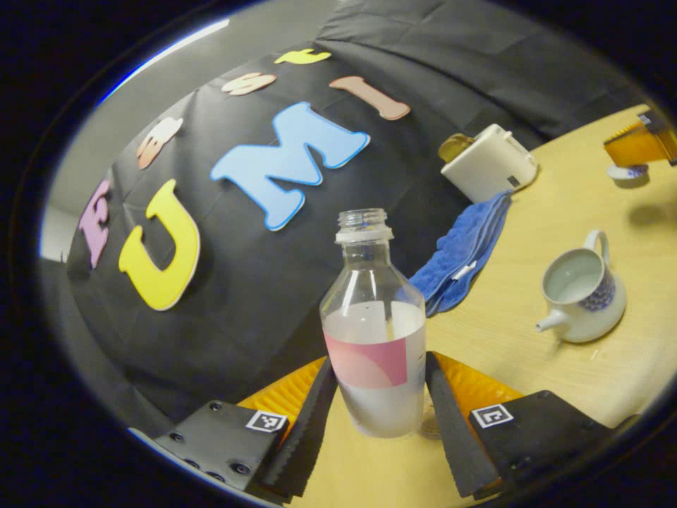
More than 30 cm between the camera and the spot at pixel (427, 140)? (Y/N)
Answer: Y.
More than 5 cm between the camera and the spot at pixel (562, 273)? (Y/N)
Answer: Y.
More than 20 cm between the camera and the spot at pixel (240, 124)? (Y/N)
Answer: Y.
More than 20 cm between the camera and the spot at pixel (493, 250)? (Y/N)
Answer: Y.
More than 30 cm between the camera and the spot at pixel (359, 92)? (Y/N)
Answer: Y.
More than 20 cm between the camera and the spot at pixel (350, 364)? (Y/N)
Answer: N.
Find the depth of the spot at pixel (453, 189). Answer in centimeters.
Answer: Roughly 55.0 cm.
